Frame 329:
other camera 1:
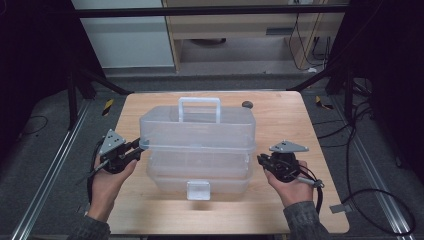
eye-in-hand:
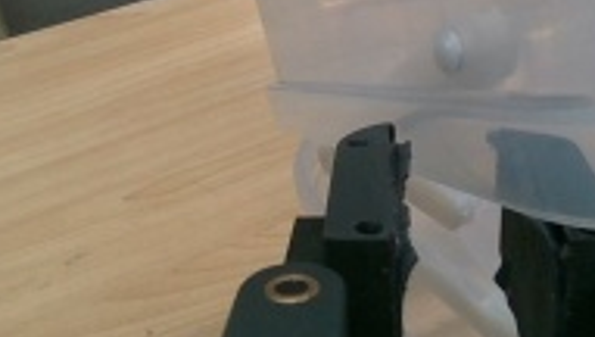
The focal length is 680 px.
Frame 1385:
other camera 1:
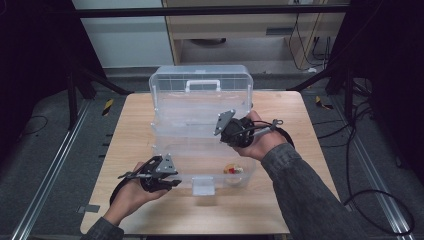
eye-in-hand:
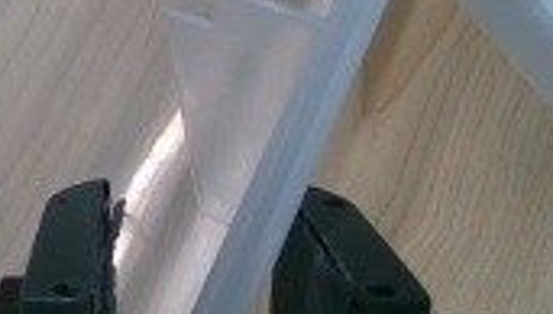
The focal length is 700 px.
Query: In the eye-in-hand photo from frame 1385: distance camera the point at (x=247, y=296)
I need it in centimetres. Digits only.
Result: 7.3
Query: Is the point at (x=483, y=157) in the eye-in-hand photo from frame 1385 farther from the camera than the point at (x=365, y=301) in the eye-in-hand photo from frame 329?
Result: Yes
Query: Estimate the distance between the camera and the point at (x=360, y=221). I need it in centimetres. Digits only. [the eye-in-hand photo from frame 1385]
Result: 9.5
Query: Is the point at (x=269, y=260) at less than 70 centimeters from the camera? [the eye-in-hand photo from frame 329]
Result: Yes
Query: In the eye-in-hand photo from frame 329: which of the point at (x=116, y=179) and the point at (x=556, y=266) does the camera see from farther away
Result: point at (x=116, y=179)
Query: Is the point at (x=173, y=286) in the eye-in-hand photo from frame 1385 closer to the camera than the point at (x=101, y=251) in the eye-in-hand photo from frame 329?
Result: Yes
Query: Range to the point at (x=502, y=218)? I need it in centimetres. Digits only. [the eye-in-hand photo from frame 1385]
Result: 17.6
